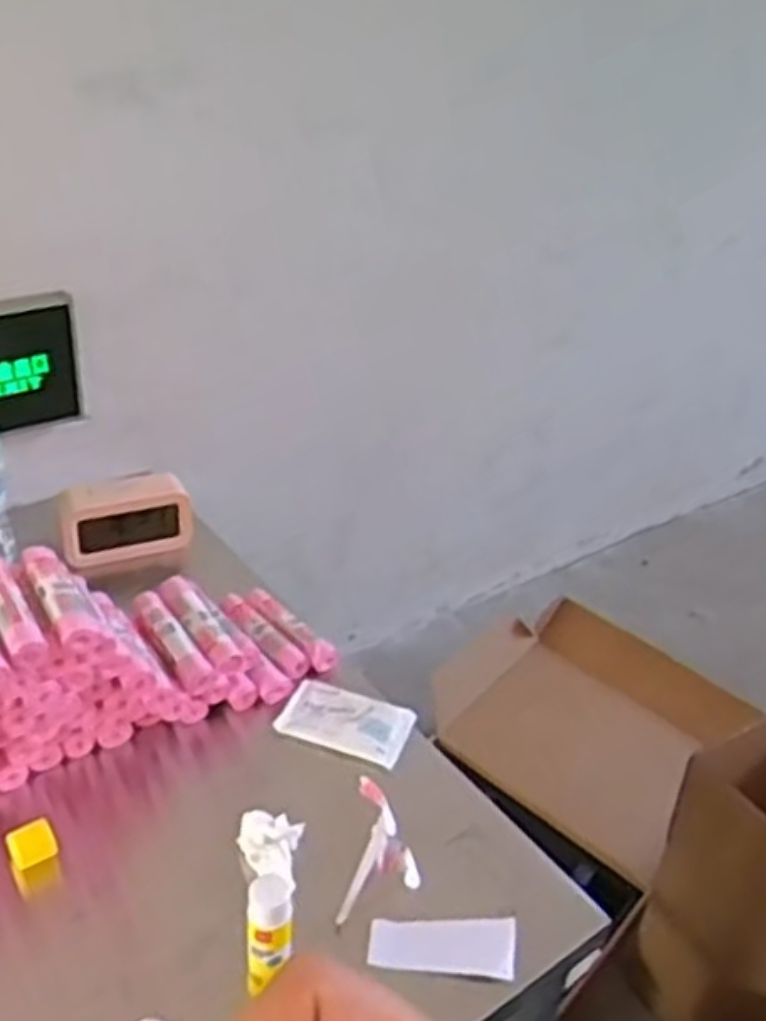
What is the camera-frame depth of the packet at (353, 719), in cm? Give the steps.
Opposite edges: (287, 702), (407, 743)
Physical size parallel to the image plane: about 12.1 cm
Size in the image = sqrt((407 - 287)^2 + (743 - 702)^2) = 127 px
Focal length: about 1040 px
Distance from the camera = focal length * physical size / size in the image = 1040 * 12.1 / 127 = 99.1 cm
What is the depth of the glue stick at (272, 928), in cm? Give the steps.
Opposite edges: (258, 876), (258, 995)
Physical size parallel to the image plane: about 8.3 cm
Size in the image = 995 - 876 = 119 px
Distance from the camera = focal length * physical size / size in the image = 1040 * 8.3 / 119 = 72.5 cm
